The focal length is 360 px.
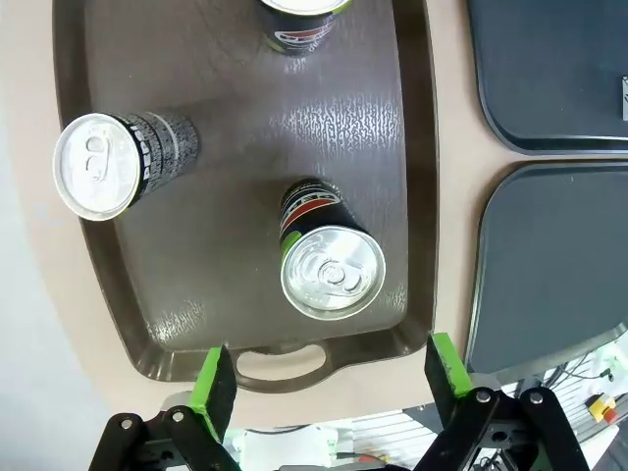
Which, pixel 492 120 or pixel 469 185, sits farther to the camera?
pixel 469 185

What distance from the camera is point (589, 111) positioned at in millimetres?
268

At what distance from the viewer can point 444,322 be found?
0.338 meters

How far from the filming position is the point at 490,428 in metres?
0.092

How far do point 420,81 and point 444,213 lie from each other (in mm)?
114

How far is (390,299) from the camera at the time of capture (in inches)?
12.56

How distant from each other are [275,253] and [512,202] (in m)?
0.222

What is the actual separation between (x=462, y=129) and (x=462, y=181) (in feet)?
0.148

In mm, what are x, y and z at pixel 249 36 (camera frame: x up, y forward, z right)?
(151, 231, -48)

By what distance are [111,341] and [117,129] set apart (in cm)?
26.3

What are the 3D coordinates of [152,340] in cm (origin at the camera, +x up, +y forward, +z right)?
(-9.8, 31.4, -15.8)

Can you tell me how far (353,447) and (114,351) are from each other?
50.7 cm

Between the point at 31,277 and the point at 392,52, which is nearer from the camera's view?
the point at 392,52

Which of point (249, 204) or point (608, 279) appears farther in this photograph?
point (608, 279)

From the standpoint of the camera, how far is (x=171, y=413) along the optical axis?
0.356 feet

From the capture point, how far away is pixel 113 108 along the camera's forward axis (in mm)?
239

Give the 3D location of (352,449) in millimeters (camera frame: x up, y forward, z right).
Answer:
(-416, 620, 77)

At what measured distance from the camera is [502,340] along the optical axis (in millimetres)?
354

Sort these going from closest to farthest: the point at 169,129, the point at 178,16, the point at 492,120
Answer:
the point at 169,129 → the point at 178,16 → the point at 492,120

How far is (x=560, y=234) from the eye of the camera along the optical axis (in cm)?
31.3

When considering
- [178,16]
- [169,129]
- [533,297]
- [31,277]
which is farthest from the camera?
[533,297]

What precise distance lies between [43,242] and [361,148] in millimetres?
307

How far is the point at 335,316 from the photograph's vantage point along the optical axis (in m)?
0.179
